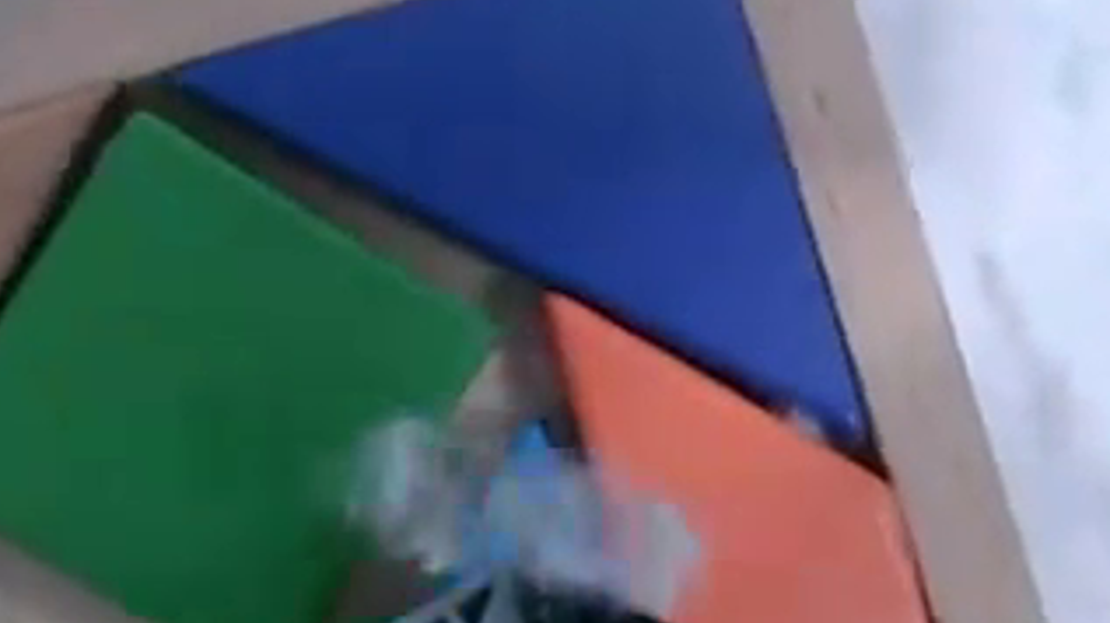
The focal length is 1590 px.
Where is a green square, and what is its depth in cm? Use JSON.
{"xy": [166, 397], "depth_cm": 12.0}
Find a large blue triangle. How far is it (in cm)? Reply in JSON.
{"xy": [565, 110], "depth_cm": 12.4}
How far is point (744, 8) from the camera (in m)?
0.13
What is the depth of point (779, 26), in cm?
12.6
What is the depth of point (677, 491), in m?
0.12
